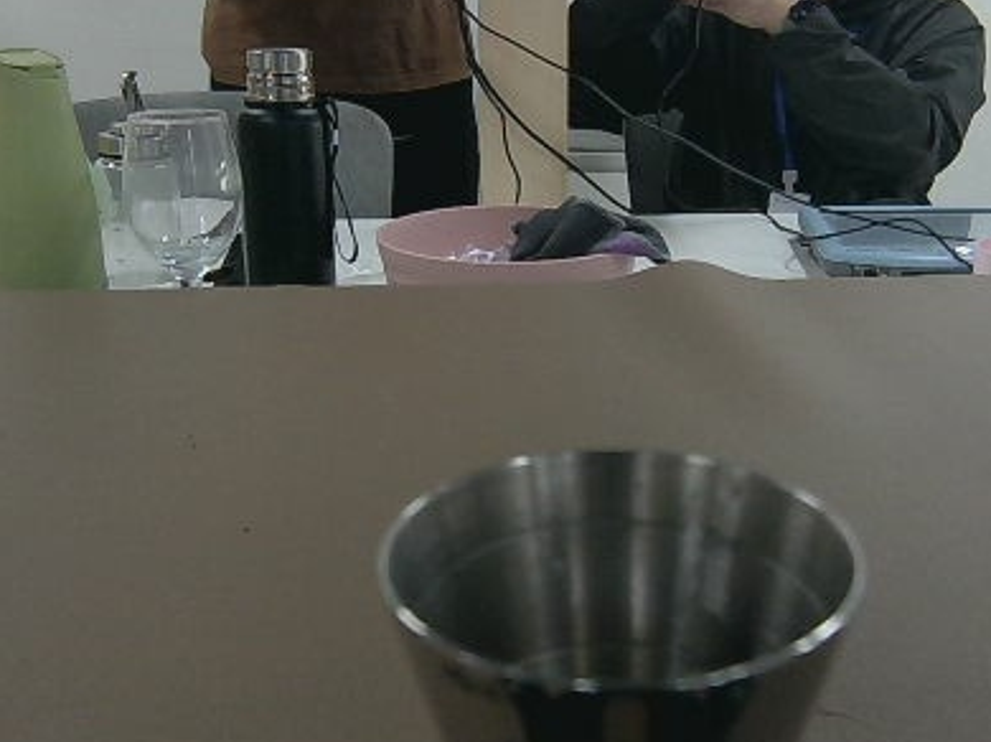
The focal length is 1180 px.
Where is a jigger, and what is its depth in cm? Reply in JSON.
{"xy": [618, 644], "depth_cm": 18.1}
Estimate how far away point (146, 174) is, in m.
0.753
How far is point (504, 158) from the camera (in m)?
1.281
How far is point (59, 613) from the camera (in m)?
0.351
